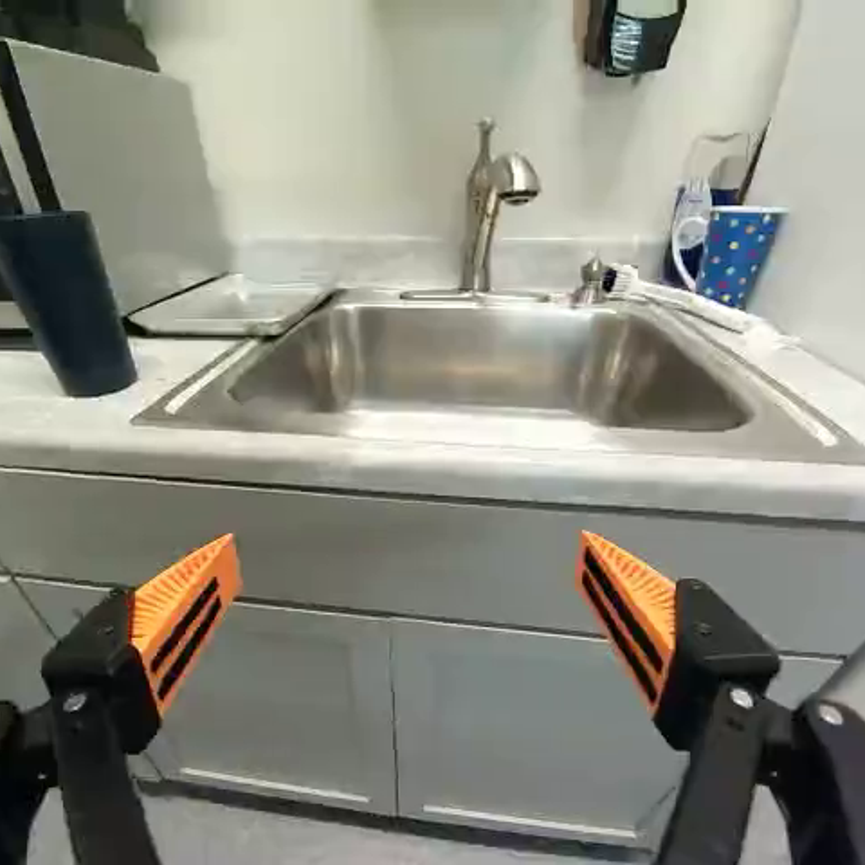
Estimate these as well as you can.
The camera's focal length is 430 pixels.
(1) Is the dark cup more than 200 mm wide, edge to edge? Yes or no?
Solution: no
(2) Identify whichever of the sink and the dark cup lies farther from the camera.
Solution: sink
